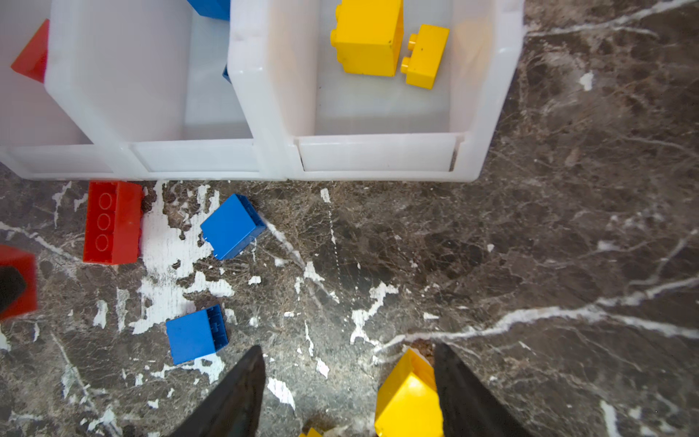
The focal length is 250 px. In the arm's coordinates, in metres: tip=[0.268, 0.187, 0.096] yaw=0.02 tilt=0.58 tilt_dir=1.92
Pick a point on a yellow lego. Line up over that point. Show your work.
Yellow lego: at (408, 401)
Where the gripper would land: (370, 302)
Error right in the image: about 0.025 m
Error up in the image: about -0.045 m
Image right, in the arm's axes = (cos(yaw), sin(yaw)) = (cos(0.02), sin(0.02)) = (1.000, 0.020)
Image up, in the arm's axes = (-sin(yaw), cos(yaw)) = (-0.020, 1.000)
Move = error right * image right + error up * image up = 0.025 * (1.000, 0.020) + (-0.045) * (-0.020, 1.000) = (0.026, -0.044) m
New position = tip + move = (0.268, 0.187) + (0.026, -0.044) = (0.294, 0.143) m
Distance to move = sqrt(0.026^2 + (-0.044)^2) = 0.051 m
Lined up already (within 0.02 m)? 0.051 >= 0.02, so no
